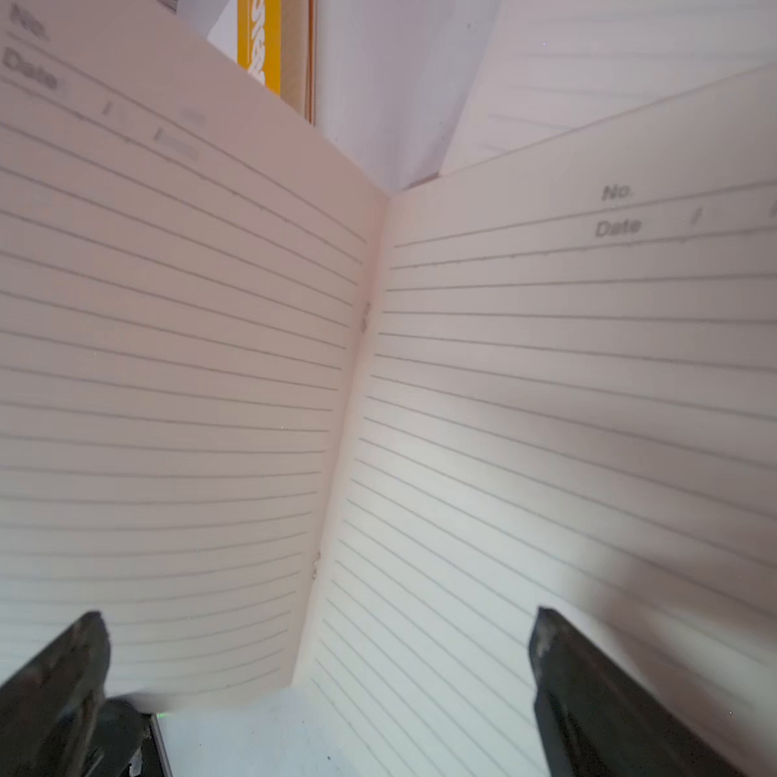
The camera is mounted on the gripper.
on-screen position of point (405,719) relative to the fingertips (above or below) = below
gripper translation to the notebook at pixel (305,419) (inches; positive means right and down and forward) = [-0.4, 0.0, 3.4]
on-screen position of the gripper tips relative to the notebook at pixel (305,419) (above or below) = below
